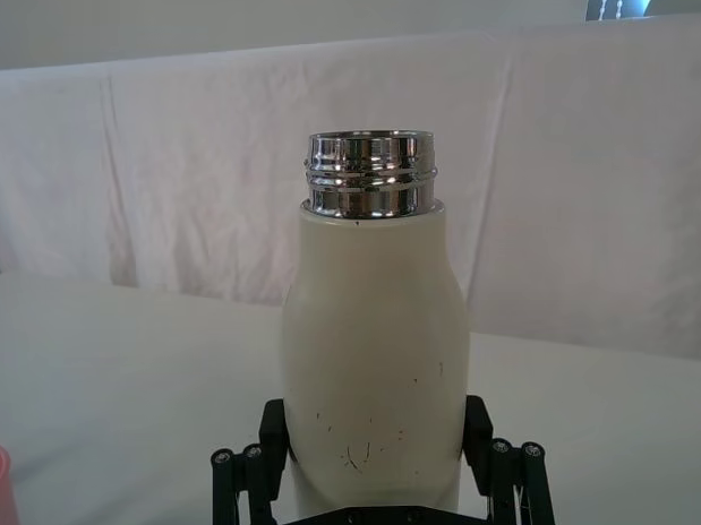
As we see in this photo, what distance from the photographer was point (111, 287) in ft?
2.130

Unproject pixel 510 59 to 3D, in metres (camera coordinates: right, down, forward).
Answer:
(0.158, -0.201, 0.439)

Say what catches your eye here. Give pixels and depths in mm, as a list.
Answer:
- thermos [375, 330]: 131 mm

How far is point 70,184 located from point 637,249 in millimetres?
782

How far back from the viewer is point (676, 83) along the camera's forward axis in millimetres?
400

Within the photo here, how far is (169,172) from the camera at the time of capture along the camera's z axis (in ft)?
2.068

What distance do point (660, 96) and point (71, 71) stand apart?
73.4 cm

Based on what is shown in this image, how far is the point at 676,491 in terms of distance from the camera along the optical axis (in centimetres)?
27.4

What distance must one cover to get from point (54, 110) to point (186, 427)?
0.568 metres

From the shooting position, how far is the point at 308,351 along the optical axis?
0.140 metres

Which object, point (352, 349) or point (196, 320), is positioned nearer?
point (352, 349)

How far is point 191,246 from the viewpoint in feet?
2.154

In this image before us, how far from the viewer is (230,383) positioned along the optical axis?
1.344ft

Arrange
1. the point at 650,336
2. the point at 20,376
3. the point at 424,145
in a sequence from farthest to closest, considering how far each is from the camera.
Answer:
the point at 650,336
the point at 20,376
the point at 424,145

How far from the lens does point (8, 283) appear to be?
68.6 cm

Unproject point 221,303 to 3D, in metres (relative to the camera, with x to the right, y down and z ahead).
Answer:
(-0.168, 0.054, 0.581)

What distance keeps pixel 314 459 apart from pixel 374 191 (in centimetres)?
9.1
